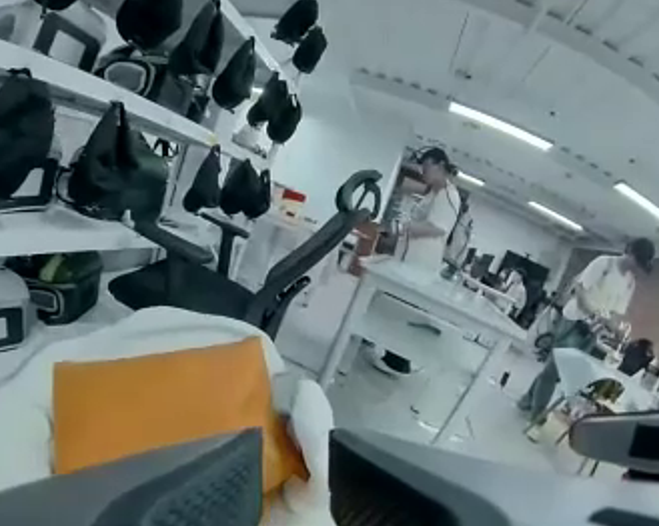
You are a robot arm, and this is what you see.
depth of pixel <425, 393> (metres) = 1.73
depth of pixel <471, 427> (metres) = 1.76
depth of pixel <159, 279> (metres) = 1.01
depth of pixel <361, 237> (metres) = 5.34
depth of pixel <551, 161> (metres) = 4.03
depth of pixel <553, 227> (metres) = 5.16
